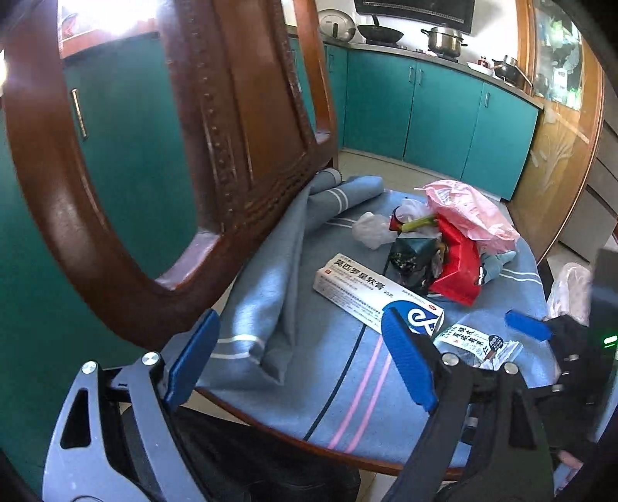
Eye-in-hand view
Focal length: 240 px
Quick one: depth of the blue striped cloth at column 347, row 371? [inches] Its depth is about 7.4 inches.
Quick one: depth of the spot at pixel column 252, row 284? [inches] Its depth is about 7.7 inches.
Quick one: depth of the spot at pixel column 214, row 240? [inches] Its depth is about 6.9 inches.
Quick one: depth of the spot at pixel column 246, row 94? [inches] Its depth is about 6.8 inches.
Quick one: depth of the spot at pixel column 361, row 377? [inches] Its depth is about 7.2 inches.
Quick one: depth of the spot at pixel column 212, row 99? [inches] Its depth is about 5.5 inches.
